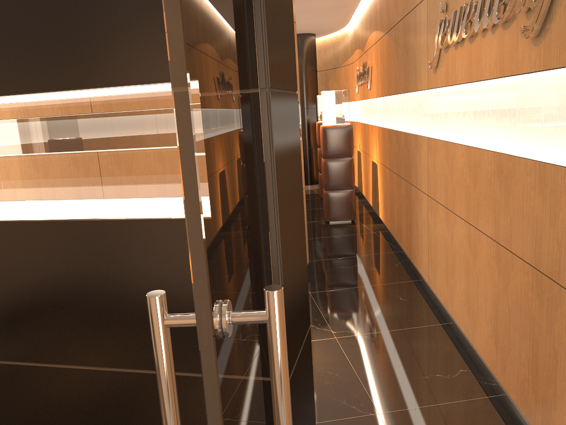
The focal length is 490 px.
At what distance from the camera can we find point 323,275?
5248mm

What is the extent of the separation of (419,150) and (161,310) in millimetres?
4276

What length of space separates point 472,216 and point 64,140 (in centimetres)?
257

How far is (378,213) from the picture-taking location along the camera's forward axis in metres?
7.43

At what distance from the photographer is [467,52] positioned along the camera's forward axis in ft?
10.3

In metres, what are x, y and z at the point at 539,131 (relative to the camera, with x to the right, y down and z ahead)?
(1.18, -0.37, 2.25)

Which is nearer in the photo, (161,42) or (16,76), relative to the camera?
(161,42)

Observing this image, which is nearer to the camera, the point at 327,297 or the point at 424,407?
the point at 424,407

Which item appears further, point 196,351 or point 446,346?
point 446,346

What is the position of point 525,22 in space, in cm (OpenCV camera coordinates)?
(115, -90, 232)

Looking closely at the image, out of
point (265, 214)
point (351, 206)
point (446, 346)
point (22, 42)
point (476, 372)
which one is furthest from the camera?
point (351, 206)

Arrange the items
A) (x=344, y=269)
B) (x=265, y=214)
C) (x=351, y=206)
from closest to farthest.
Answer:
(x=265, y=214), (x=344, y=269), (x=351, y=206)

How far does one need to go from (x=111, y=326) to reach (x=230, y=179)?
1.09 meters

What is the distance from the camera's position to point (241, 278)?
31.4 inches

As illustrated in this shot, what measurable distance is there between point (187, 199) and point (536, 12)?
2.17 metres

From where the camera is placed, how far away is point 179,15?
489 millimetres

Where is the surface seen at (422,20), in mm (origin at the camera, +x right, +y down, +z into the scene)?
(1205, -1660, 4250)

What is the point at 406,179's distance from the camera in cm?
526

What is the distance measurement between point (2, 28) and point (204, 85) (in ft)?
4.09

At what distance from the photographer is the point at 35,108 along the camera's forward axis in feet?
4.98

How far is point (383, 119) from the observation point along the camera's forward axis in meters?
6.55

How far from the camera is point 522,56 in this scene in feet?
7.81

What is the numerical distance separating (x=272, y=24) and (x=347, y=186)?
242 inches
